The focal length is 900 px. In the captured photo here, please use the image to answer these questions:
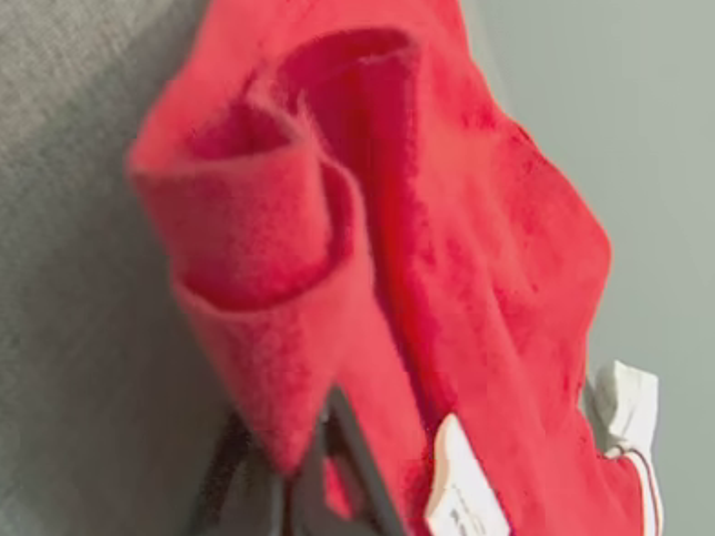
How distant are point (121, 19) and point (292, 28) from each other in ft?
0.147

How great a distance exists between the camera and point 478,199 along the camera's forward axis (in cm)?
24.7

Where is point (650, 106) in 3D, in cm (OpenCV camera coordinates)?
(20.6, -11.3, 67.9)

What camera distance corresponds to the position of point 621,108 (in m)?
0.685

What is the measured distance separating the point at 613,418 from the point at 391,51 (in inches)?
10.57

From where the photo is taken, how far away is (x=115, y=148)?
128 mm

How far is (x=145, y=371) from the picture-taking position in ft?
0.418

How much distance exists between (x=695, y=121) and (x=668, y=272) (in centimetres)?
12.9

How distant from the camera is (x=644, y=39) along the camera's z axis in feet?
2.145

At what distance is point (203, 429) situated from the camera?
0.136 m

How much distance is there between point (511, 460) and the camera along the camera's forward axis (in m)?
0.200

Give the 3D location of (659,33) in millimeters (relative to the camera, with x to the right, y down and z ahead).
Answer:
(202, -157, 651)

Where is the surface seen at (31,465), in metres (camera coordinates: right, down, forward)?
(-0.041, 0.025, 0.108)

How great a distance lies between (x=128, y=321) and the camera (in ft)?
0.413

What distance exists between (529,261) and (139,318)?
0.154 metres

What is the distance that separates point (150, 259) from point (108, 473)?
0.106 feet

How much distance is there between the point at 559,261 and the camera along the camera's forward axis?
0.267 metres
